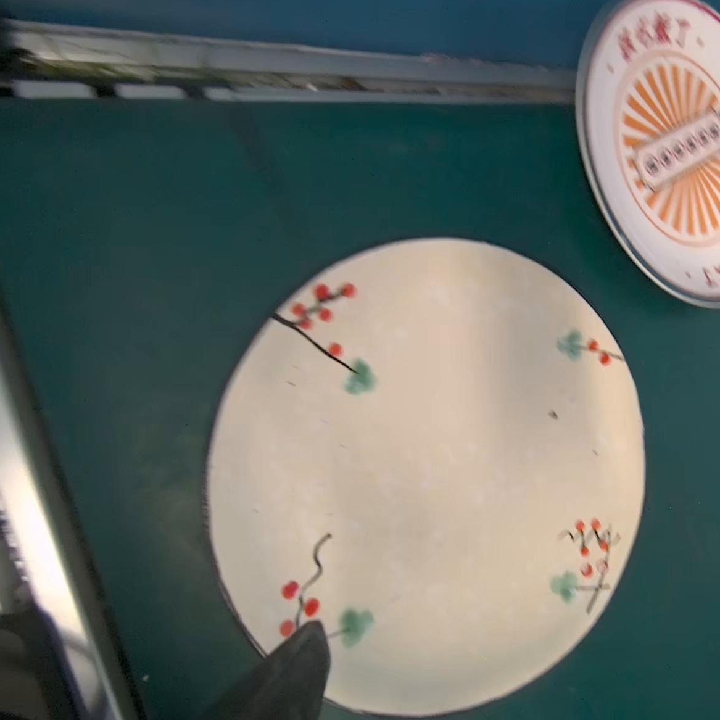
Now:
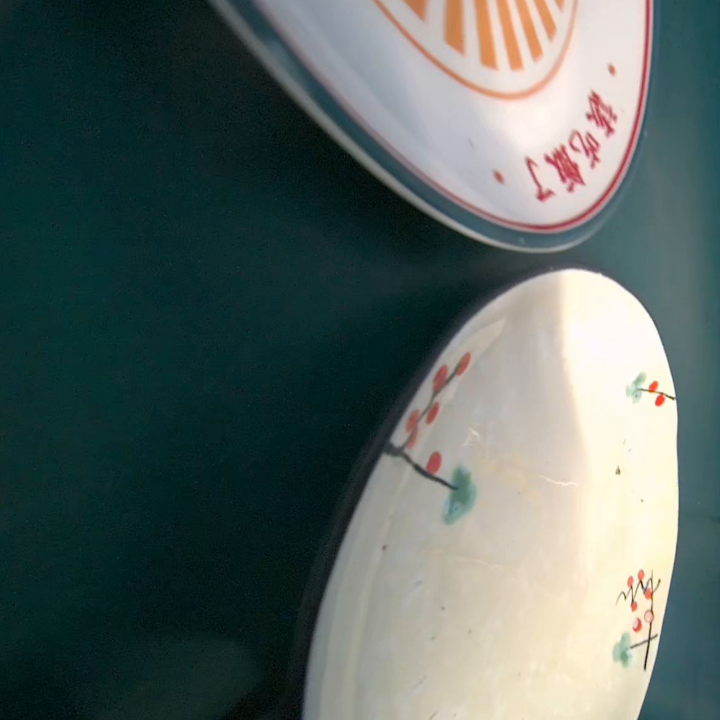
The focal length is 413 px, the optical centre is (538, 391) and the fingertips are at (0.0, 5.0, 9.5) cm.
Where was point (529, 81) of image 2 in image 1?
[710, 238]
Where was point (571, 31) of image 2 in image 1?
out of view
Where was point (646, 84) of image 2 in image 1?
out of view
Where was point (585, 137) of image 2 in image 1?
out of view
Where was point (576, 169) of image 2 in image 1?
out of view
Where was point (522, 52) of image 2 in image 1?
[708, 226]
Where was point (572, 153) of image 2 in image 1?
out of view
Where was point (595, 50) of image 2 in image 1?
out of view
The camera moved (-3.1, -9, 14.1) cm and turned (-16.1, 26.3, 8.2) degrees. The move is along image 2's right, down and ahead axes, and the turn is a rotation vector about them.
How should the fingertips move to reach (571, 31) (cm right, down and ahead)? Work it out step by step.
In image 1: out of view, so can't triangulate
Depth ≈ 13.1 cm
Right of the camera ≈ 1.0 cm
Down from the camera ≈ -10.7 cm
Offset = (right, down, depth) - fingertips = (1.0, -10.7, 13.1) - (0.0, 5.0, 9.5) = (1.0, -15.7, 3.6) cm
Between the fingers? no
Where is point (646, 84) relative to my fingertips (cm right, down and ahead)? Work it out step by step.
In image 1: out of view, so can't triangulate
Depth ≈ 15.9 cm
Right of the camera ≈ 4.2 cm
Down from the camera ≈ -11.1 cm
Offset = (right, down, depth) - fingertips = (4.2, -11.1, 15.9) - (0.0, 5.0, 9.5) = (4.2, -16.1, 6.4) cm
Between the fingers? no
